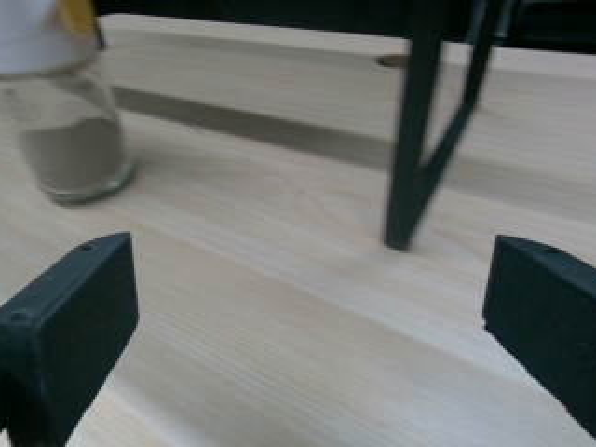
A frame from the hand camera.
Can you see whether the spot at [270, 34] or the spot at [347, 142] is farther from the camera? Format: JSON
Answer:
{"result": "spot at [270, 34]"}
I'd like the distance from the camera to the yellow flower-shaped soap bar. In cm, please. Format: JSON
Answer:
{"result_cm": null}
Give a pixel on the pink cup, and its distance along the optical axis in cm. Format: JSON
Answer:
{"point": null, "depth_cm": null}
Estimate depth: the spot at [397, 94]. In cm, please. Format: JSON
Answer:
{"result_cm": 27.4}
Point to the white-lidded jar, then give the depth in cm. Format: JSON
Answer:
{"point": [58, 112], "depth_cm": 15.4}
